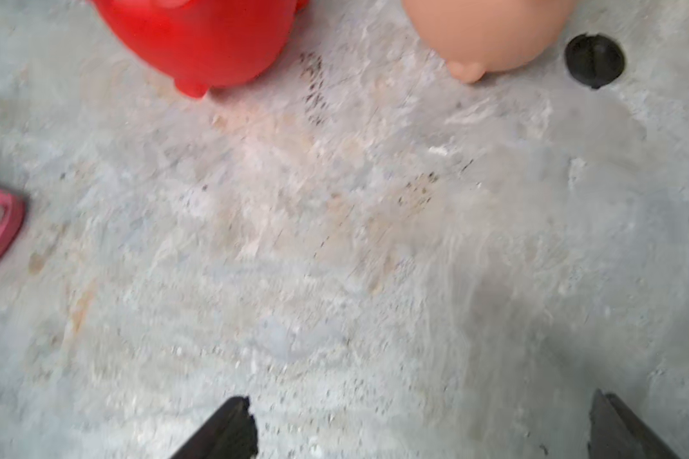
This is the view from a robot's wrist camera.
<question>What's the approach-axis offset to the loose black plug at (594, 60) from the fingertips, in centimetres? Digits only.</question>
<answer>21.9</answer>
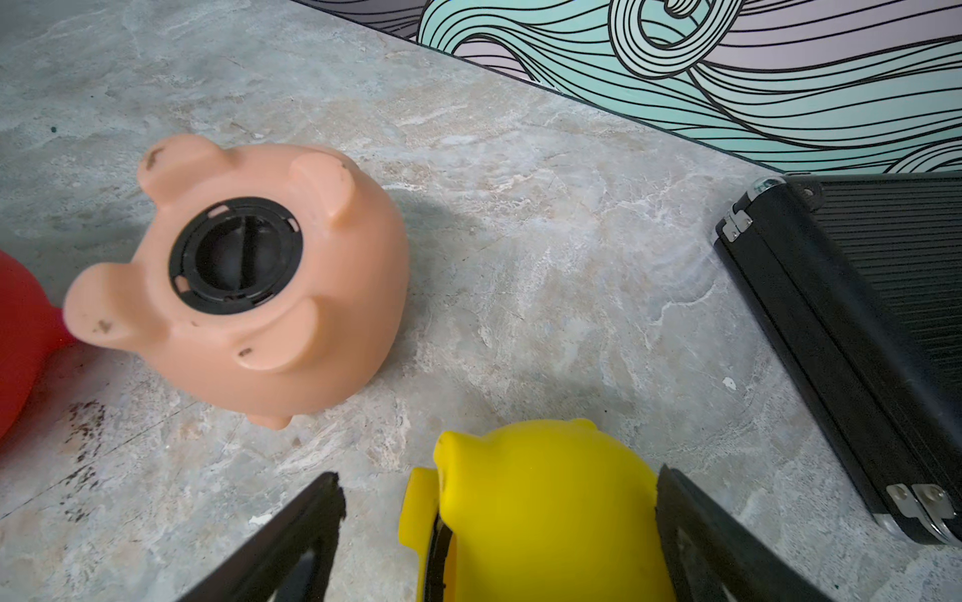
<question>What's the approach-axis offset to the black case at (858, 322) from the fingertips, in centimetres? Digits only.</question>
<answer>10.5</answer>
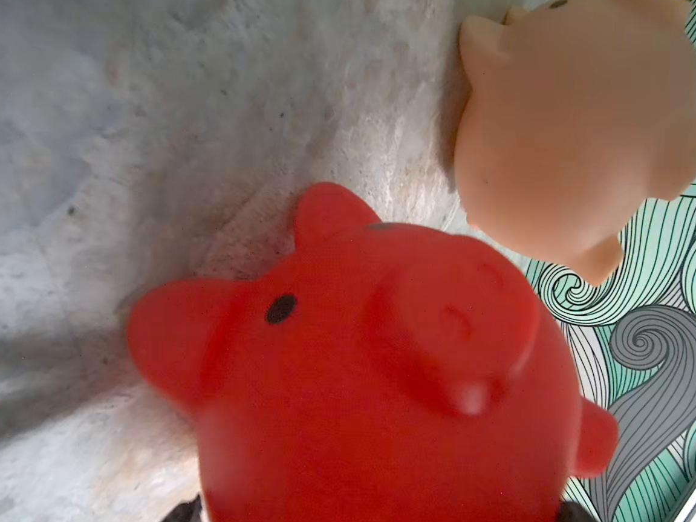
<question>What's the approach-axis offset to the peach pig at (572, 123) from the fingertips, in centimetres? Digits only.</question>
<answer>11.5</answer>
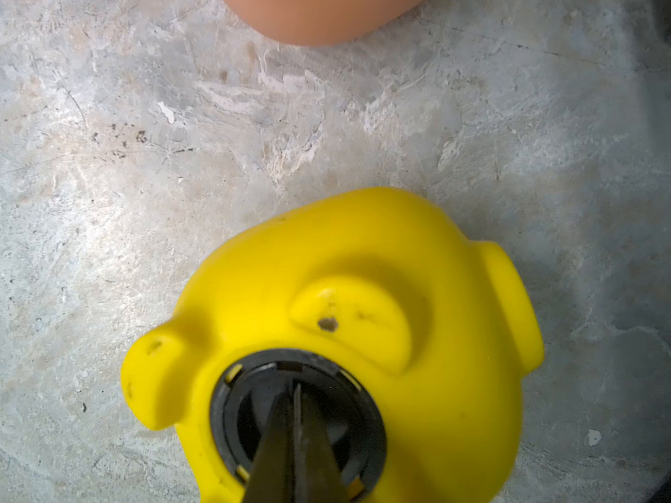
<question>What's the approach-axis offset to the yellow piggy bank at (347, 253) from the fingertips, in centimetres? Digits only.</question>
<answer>1.5</answer>
